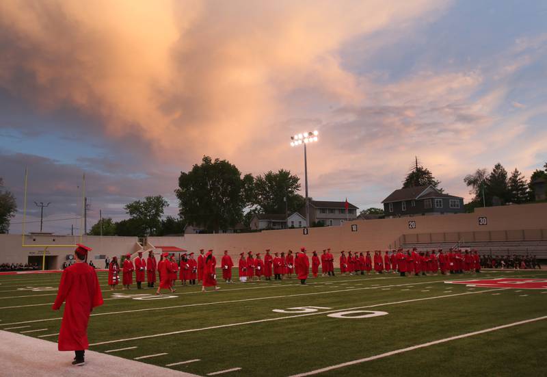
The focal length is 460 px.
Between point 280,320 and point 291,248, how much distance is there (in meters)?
44.6

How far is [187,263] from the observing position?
2427 cm

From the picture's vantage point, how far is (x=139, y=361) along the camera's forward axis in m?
6.60

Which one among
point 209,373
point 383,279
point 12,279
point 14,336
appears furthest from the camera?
point 12,279

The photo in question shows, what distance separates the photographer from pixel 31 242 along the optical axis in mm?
48719

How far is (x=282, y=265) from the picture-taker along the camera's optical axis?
27.5 metres

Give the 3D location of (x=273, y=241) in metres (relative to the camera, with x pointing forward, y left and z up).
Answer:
(56.47, -0.04, -6.61)

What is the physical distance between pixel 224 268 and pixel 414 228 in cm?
2499

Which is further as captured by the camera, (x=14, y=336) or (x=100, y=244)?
(x=100, y=244)

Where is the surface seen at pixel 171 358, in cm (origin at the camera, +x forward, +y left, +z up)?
(675, 151, -253)

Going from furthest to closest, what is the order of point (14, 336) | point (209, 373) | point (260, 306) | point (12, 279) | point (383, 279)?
point (12, 279), point (383, 279), point (260, 306), point (14, 336), point (209, 373)

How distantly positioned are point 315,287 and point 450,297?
6.79 metres

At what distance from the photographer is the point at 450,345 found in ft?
24.0

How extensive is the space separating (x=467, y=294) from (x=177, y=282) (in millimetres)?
17213

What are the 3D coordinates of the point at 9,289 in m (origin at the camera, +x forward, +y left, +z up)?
(21.81, 12.63, -4.85)

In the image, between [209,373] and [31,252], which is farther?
[31,252]

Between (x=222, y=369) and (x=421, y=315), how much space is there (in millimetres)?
6065

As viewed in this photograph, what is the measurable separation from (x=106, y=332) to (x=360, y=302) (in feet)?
24.7

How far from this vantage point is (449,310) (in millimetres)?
11250

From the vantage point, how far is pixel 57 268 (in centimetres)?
5153

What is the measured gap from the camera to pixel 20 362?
660 cm

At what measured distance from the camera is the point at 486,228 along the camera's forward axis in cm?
4047

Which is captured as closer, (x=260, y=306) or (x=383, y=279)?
(x=260, y=306)
